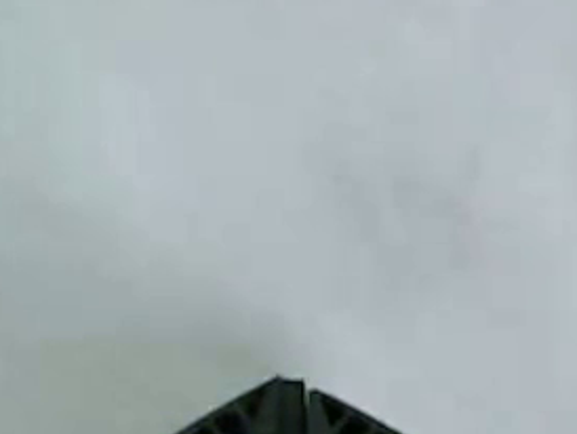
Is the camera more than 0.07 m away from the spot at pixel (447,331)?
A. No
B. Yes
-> B
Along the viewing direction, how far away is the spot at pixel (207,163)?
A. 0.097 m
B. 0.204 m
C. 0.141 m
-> C
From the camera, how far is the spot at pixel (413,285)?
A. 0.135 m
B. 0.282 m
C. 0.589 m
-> A
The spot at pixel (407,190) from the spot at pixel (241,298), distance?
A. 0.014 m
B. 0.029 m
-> B
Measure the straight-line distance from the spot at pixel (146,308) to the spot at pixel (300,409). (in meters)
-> 0.032 m
